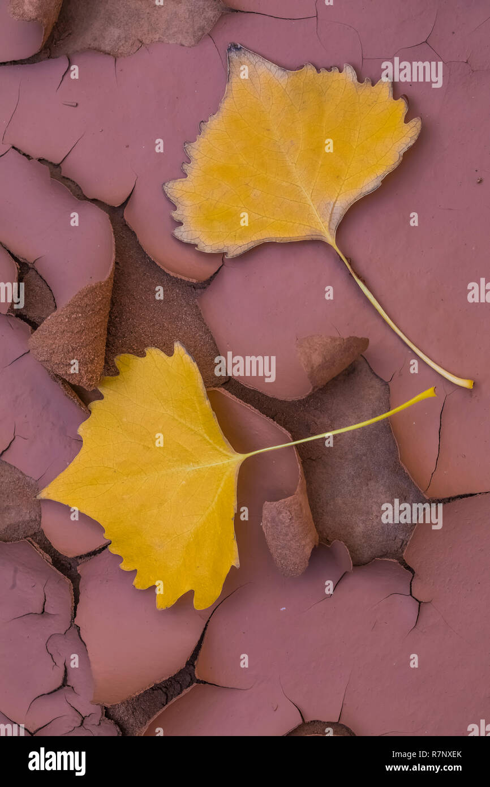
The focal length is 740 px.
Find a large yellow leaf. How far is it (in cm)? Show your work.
Pixel: (163, 475)
Edges: (148, 349), (198, 607)
Size in pixels = √((198 − 148)² + (607 − 349)²) = 263 px
Actual size ≈ 6.5 cm
Depth = focal length × actual size / size in pixels = 740 × 6.5 / 263 = 18.3 cm
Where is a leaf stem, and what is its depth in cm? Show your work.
Pixel: (350, 429)
Edges: (245, 457), (435, 394)
Size in pixels = √((435 − 245)² + (457 − 394)²) = 200 px
Actual size ≈ 5.0 cm
Depth = focal length × actual size / size in pixels = 740 × 5.0 / 200 = 18.5 cm
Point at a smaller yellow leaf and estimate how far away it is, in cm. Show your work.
Pixel: (287, 154)
Edges: (173, 216), (403, 100)
Size in pixels = √((403 − 173)² + (216 − 100)²) = 258 px
Actual size ≈ 6.4 cm
Depth = focal length × actual size / size in pixels = 740 × 6.4 / 258 = 18.4 cm
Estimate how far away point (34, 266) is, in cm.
18.9
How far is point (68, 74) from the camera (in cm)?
19.1
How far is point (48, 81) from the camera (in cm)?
19.1
